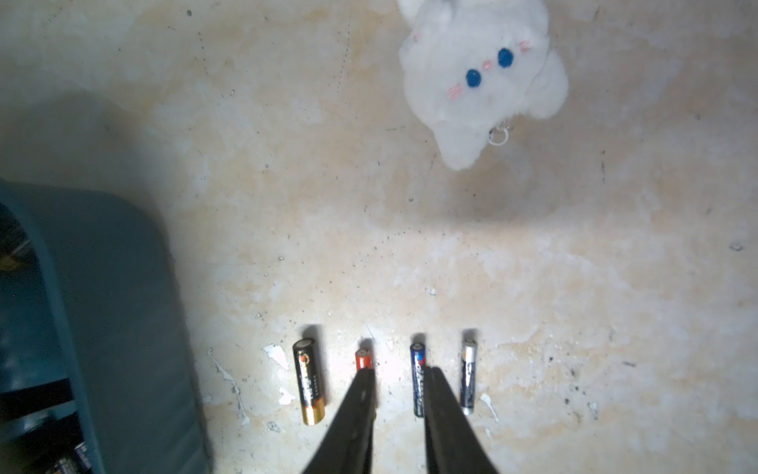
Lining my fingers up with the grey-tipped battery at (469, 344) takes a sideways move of five centimetres right.
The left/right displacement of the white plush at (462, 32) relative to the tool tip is three centimetres right.
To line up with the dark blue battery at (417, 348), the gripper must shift right.
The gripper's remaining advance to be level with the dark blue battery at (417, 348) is six centimetres.
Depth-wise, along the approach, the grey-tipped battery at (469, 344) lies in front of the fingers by six centimetres.
